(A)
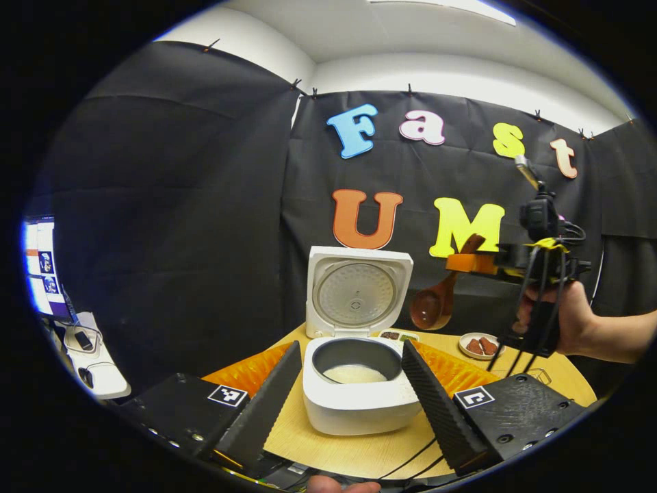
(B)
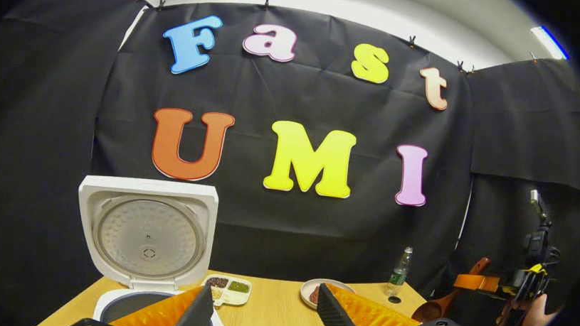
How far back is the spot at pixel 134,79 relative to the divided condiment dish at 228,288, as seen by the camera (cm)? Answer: Something like 12.9 centimeters.
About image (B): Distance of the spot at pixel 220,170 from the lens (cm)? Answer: I'd estimate 78.5 centimeters.
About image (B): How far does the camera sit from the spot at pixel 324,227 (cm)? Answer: 81.5 centimeters from the camera.
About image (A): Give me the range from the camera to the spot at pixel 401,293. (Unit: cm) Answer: It's 45.6 centimeters away.
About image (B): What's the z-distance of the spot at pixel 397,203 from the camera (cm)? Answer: The spot at pixel 397,203 sits about 83.6 centimeters away.
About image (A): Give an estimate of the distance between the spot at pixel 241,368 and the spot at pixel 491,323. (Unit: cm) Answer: The distance is about 100.2 centimeters.
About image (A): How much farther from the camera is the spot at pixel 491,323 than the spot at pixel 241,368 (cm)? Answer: Roughly 60.1 centimeters.
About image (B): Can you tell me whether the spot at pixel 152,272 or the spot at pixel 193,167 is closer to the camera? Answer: Should be the spot at pixel 152,272.
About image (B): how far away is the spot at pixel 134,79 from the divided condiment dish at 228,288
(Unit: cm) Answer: Around 93.0 centimeters.
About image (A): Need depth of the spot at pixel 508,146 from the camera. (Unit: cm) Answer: Roughly 65.5 centimeters from the viewpoint.
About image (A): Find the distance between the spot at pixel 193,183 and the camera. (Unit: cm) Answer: Around 60.4 centimeters.
